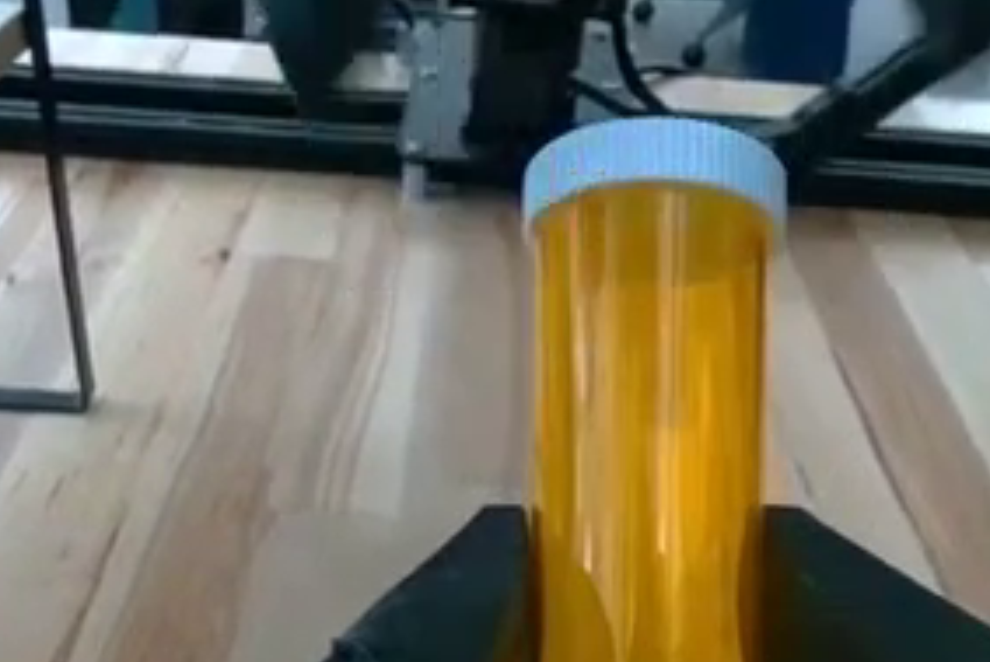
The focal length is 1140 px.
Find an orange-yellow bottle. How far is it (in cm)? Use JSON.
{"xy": [655, 187], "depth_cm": 9.9}
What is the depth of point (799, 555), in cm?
9.3
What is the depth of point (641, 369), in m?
0.097
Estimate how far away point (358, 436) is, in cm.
41.1
